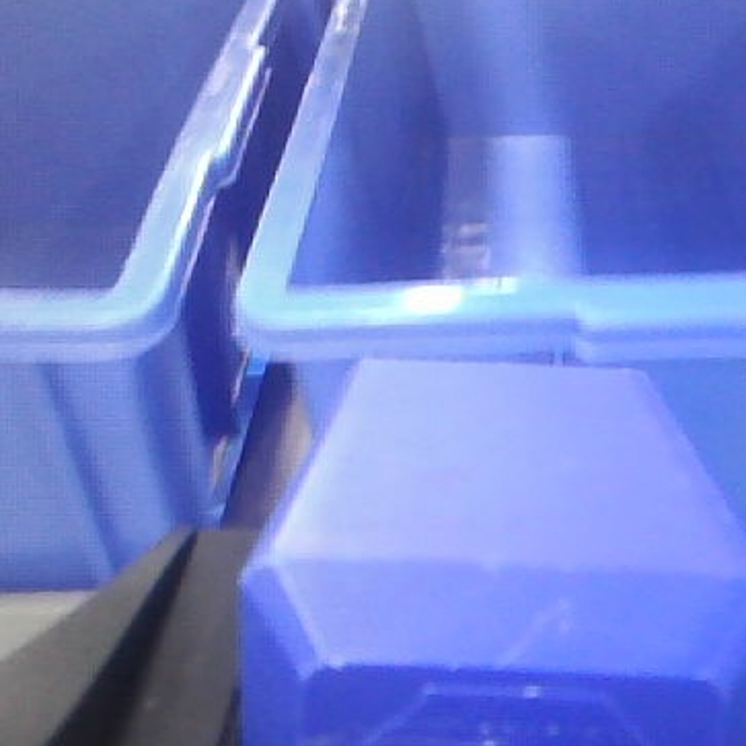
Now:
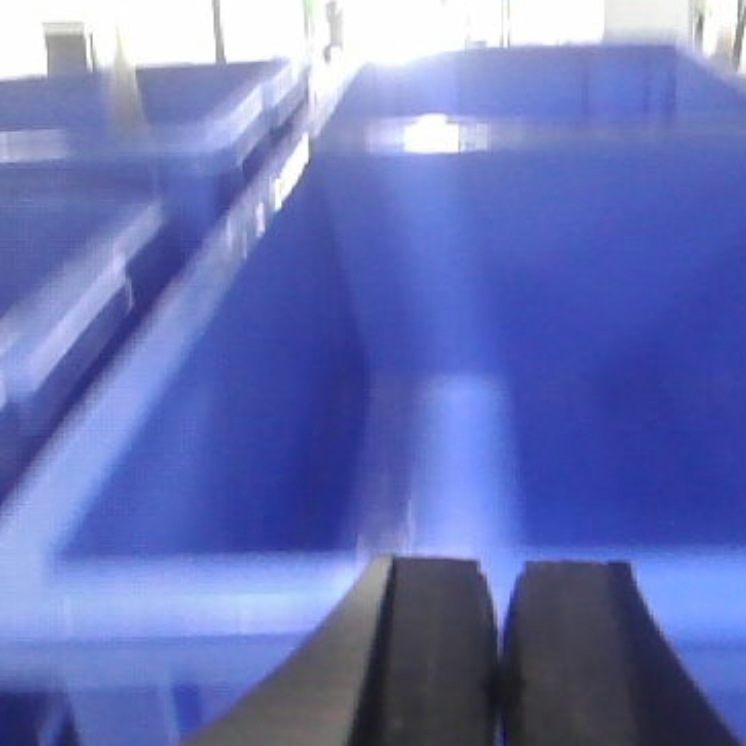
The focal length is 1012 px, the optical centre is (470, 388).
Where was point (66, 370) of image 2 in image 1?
[239, 145]
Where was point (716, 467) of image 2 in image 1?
out of view
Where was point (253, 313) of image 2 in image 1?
[365, 88]
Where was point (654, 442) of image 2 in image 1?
[697, 186]
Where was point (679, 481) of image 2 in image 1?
[716, 220]
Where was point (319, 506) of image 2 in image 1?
[415, 247]
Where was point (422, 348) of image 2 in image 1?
[492, 105]
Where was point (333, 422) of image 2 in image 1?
[420, 175]
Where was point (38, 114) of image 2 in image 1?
out of view
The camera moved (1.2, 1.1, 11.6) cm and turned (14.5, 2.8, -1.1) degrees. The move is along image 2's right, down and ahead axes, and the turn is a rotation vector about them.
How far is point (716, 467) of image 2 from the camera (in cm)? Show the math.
Same point in image 1: out of view, so can't triangulate
Estimated depth: about 58.1 cm
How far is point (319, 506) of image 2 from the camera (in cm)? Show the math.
Same point in image 1: (415, 247)
Lens distortion: small
With the camera's turn undone = (415, 247) rotated by (-14.5, -2.8, 1.1) degrees = (365, 503)
Parallax in x = 365 - 319 = 46 px
Pixels from centre = 365 - 470 = -105 px
Depth = (focal length * move right - pixels from centre * move ahead) / parallax = (1012 * 1.2 - (-105) * 11.6) / 46 = (1214.4 - (-1218)) / 46 = 2432.4 / 46 = 52.9 cm
